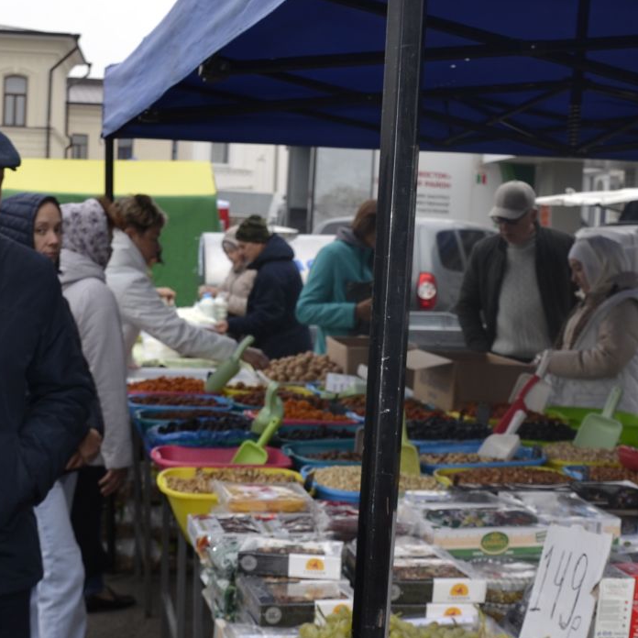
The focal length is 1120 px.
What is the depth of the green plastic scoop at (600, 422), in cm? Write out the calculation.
Edge pixels: (613, 387), (598, 449)
Real size ≈ 30.6 cm
Size in pixels = √((613 − 598)² + (449 − 387)²) = 64 px
Distance = focal length × real size ÷ size in pixels = 1120 × 30.6 ÷ 64 = 535.5 cm
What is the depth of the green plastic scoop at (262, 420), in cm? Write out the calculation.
Edge pixels: (276, 383), (236, 464)
Real size ≈ 40.2 cm
Size in pixels = √((276 − 236)² + (464 − 383)²) = 90 px
Distance = focal length × real size ÷ size in pixels = 1120 × 40.2 ÷ 90 = 500.3 cm
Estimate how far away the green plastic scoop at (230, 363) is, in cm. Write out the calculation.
Edge pixels: (252, 338), (207, 392)
Real size ≈ 38.7 cm
Size in pixels = √((252 − 207)² + (392 − 338)²) = 70 px
Distance = focal length × real size ÷ size in pixels = 1120 × 38.7 ÷ 70 = 619.2 cm
